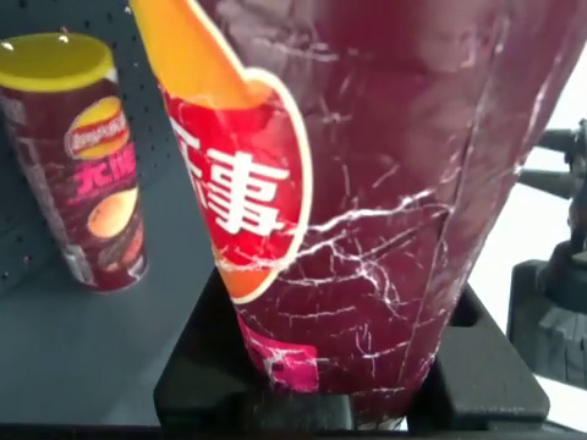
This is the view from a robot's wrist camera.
lens-to-small can at (48, 71) distance:
9.3 inches.
max dimension of the small can at (48, 71):
8.3 inches.
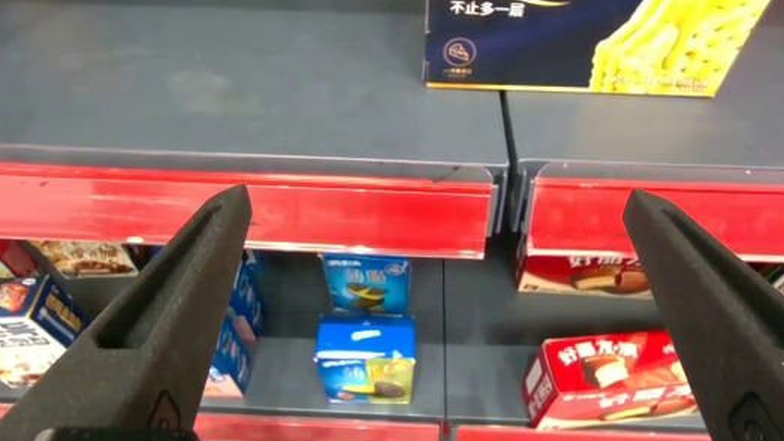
lens-to-blue box at (367, 344) distance:
18.6 inches.
